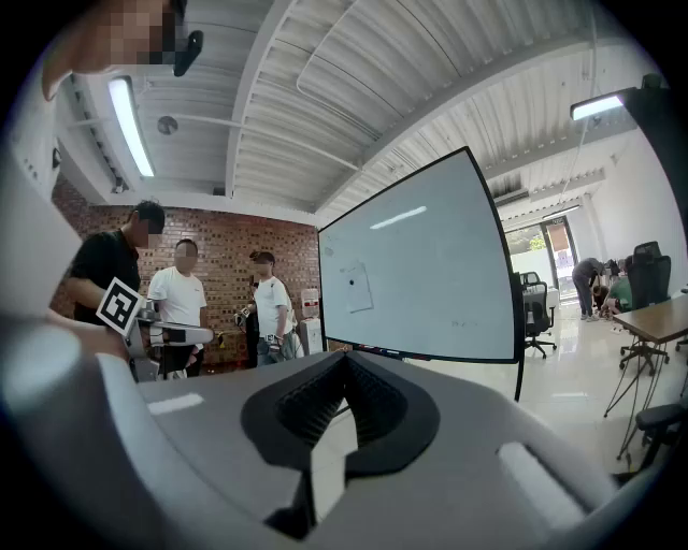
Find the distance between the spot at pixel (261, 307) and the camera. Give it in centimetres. 141 cm.
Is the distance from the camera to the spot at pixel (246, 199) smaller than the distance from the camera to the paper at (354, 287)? No.
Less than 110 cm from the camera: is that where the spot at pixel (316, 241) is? No.
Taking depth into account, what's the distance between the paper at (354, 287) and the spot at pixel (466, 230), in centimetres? 67 cm.
